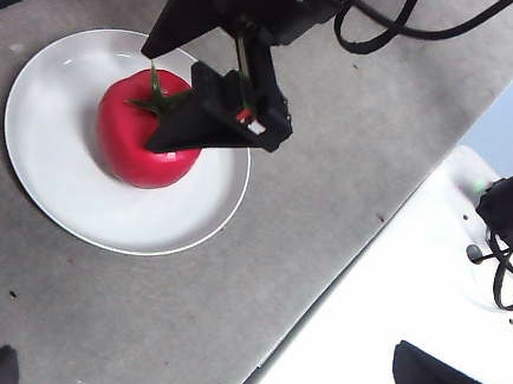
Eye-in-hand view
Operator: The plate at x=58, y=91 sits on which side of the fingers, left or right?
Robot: left
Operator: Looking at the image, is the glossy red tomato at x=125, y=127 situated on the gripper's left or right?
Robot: left
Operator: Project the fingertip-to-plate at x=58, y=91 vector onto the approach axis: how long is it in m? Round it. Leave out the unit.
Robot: 0.31
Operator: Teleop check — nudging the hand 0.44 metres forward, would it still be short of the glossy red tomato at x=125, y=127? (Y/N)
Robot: N.
